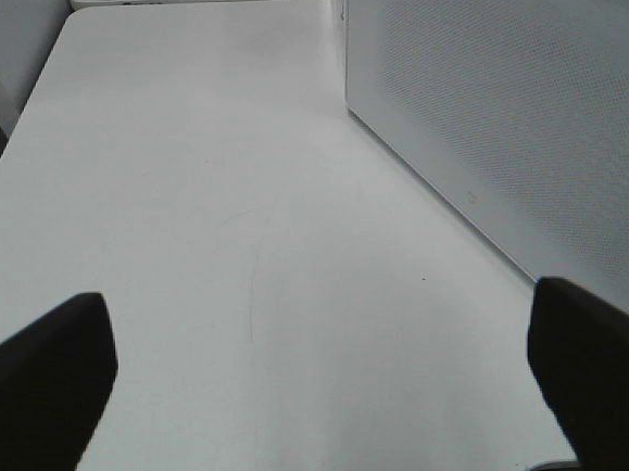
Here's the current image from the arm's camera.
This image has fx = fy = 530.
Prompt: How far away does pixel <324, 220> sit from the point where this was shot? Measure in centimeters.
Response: Roughly 46.4 centimeters.

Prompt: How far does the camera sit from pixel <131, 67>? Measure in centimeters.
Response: It's roughly 60.7 centimeters from the lens.

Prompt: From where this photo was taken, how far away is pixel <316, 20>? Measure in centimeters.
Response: Somewhere near 65.4 centimeters.

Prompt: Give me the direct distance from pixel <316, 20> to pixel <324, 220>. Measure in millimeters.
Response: They're about 317 millimeters apart.

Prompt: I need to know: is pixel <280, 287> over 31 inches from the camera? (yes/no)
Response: No

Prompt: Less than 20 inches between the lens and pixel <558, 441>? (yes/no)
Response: Yes

